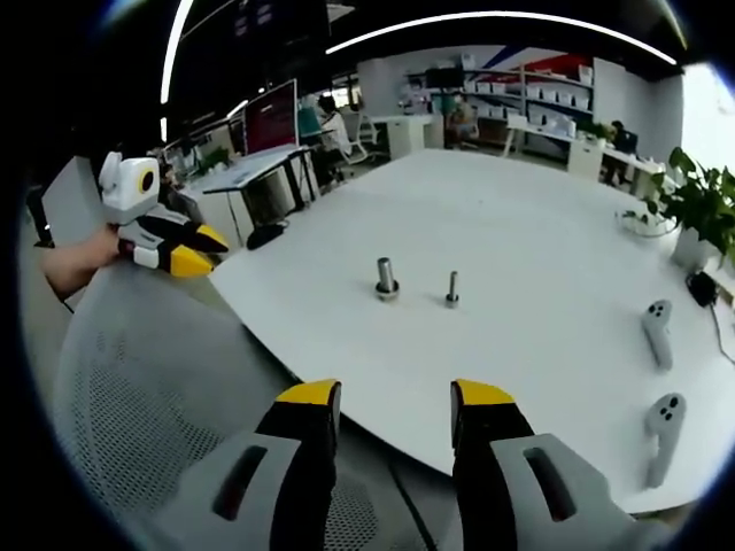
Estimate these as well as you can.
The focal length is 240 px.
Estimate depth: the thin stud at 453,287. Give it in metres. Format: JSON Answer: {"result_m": 0.327}
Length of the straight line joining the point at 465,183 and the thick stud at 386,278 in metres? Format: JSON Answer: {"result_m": 0.541}
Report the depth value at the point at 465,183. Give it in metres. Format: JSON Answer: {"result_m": 0.717}
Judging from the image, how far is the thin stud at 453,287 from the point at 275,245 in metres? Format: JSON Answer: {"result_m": 0.453}
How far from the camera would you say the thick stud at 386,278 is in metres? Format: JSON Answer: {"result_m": 0.352}
